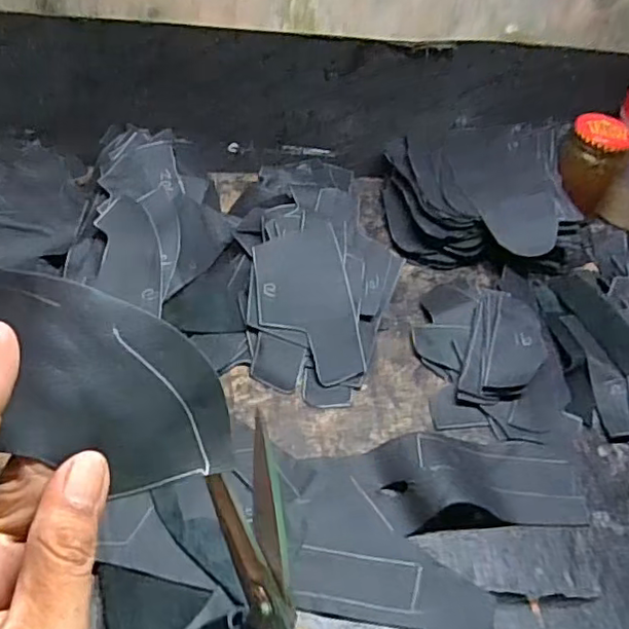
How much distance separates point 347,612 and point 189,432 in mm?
250

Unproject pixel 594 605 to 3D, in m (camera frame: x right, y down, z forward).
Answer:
(0.179, 0.187, 0.434)

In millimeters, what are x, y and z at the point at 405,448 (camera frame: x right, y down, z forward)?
(65, 98, 473)

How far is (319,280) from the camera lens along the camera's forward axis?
540 mm

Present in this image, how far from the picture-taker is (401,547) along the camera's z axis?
0.435m

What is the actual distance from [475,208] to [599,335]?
16.1 cm

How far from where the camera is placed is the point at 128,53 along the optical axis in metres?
0.666

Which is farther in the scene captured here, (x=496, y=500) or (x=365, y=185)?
(x=365, y=185)

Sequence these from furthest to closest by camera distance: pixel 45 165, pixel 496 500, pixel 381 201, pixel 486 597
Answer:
pixel 381 201, pixel 45 165, pixel 496 500, pixel 486 597

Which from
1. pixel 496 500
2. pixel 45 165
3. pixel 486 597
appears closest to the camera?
pixel 486 597

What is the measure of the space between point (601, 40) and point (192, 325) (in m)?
0.545

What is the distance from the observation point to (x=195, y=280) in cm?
54.7

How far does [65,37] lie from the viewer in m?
0.651

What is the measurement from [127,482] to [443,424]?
0.355 meters

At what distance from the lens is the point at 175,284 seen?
529 millimetres

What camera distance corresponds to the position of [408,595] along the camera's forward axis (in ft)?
1.360

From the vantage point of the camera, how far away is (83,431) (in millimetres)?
193

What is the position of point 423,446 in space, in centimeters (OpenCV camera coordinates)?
(7.8, 9.5, 46.9)

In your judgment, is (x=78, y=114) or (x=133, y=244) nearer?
(x=133, y=244)

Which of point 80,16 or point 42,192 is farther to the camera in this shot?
point 80,16

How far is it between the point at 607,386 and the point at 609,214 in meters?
0.264

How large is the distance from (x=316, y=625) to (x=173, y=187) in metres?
0.388

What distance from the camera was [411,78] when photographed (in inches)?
27.00
